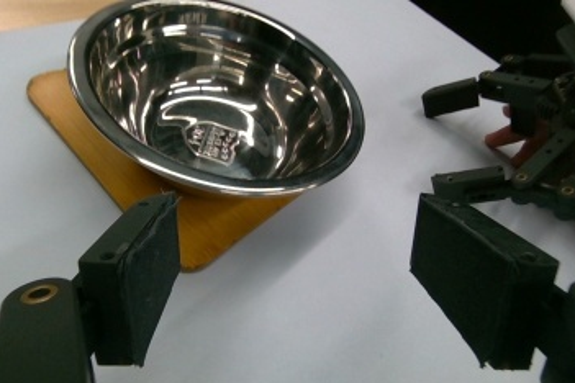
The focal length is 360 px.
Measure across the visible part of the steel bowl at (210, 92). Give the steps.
True size ≈ 13.1 cm
Edge pixels: (73, 90), (359, 106)
Apparent size = sqrt((359 - 73)^2 + (106 - 90)^2) = 286 px
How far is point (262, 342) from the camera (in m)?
0.150
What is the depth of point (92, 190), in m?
0.166
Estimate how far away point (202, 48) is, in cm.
20.9
